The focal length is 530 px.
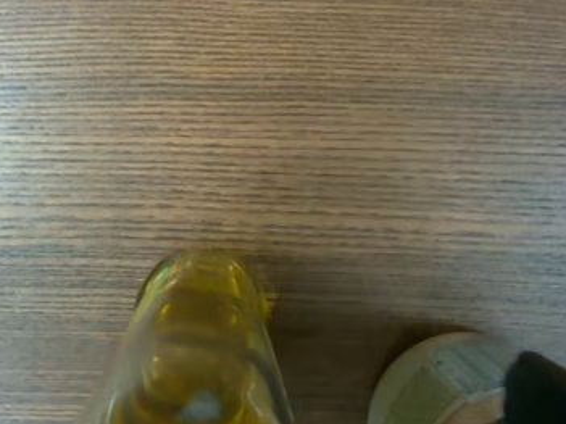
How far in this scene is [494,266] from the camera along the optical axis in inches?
7.80

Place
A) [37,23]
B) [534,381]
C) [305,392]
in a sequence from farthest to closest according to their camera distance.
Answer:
[305,392] → [37,23] → [534,381]

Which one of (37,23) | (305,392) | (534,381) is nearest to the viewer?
(534,381)

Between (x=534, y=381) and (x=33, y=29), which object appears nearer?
(x=534, y=381)

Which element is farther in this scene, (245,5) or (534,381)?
(245,5)

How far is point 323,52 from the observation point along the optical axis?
18.4 centimetres

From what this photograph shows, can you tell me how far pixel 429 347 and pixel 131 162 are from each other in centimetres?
12.3

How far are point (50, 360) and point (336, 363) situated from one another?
0.344 feet

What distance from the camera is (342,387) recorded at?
0.647 ft

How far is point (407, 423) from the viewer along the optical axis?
0.536 feet

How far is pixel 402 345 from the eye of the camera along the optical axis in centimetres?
19.8

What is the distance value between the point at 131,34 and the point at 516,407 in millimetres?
157

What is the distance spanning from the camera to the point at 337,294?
0.193m

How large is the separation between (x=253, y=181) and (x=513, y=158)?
0.306ft

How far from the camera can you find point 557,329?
0.203 m

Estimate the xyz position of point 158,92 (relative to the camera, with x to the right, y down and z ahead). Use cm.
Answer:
(-4.4, -4.2, 18.0)

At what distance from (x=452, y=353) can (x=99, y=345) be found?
123 millimetres

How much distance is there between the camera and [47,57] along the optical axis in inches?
6.88

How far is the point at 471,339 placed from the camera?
0.192 meters

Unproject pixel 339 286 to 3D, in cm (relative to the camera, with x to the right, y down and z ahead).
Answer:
(2.0, 2.7, 19.3)

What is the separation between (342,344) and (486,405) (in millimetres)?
59

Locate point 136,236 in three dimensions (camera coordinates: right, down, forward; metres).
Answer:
(-0.053, 0.009, 0.184)
